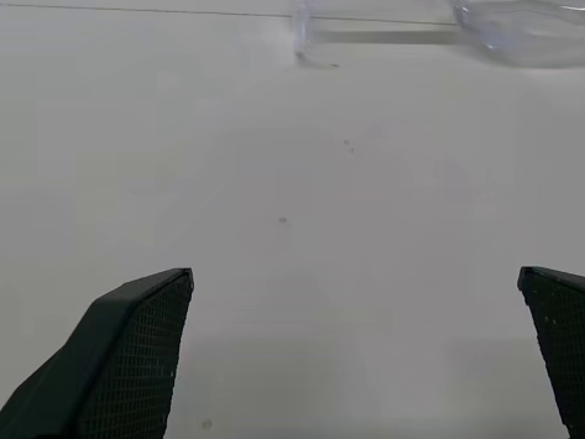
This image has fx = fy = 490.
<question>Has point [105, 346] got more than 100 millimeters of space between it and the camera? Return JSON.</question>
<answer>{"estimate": false}</answer>
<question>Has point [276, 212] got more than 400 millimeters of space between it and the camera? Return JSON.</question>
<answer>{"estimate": false}</answer>
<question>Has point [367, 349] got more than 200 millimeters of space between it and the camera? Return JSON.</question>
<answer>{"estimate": false}</answer>
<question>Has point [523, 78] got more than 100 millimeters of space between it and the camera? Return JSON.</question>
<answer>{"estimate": true}</answer>
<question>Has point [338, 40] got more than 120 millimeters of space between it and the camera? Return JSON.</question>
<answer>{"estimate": true}</answer>
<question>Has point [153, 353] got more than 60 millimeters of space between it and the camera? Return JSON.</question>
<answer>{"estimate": true}</answer>
